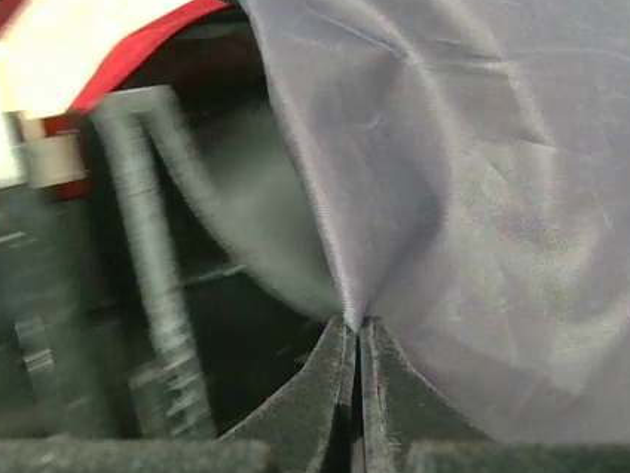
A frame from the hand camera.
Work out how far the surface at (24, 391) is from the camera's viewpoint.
The surface at (24, 391) sits about 0.140 m away.
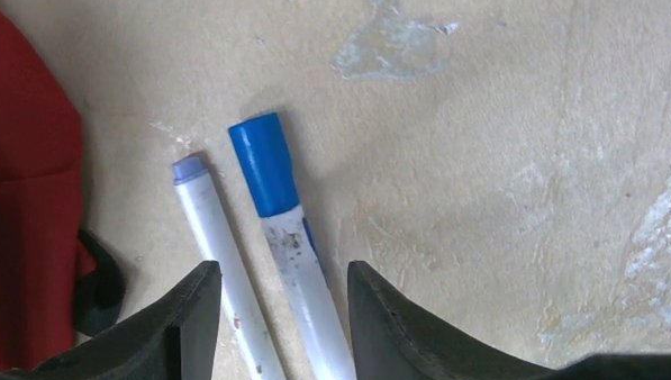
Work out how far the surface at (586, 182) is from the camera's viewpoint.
The surface at (586, 182) sits about 0.159 m away.
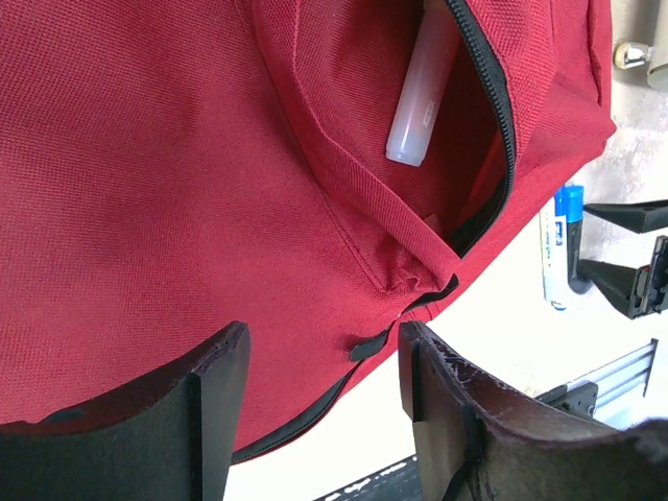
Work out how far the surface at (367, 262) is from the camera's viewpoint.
The surface at (367, 262) sits about 0.247 m away.
